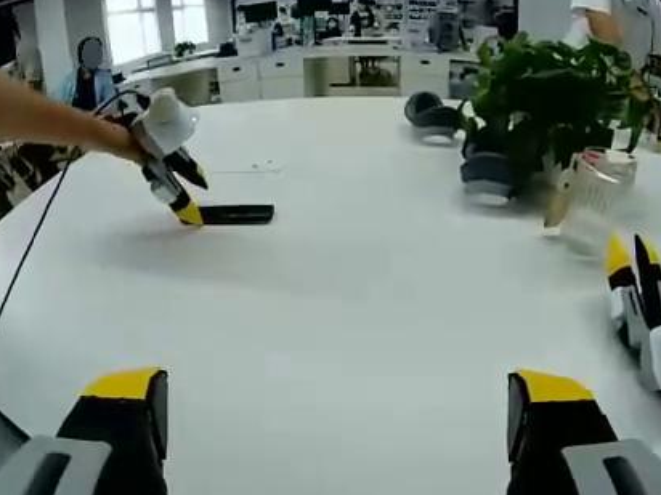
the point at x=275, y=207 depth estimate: 0.52 m
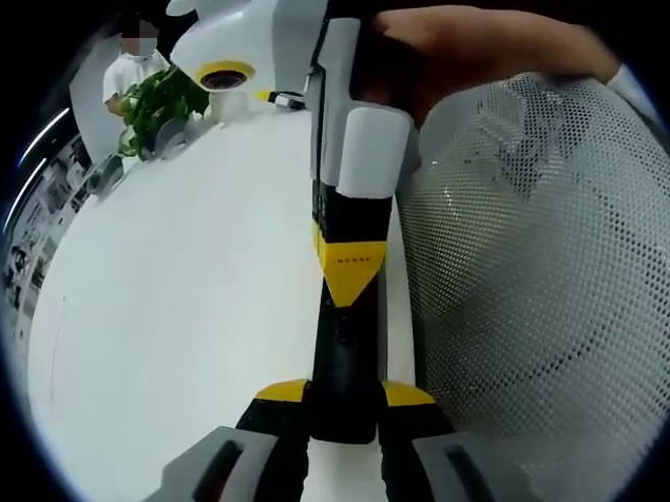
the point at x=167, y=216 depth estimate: 0.23 m
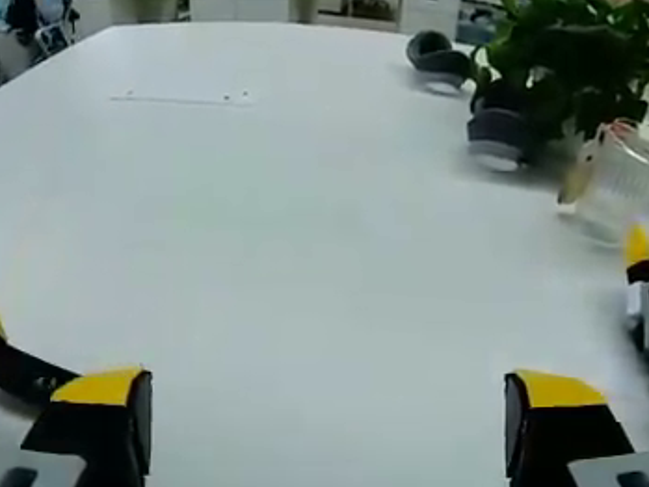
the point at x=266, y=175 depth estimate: 0.46 m
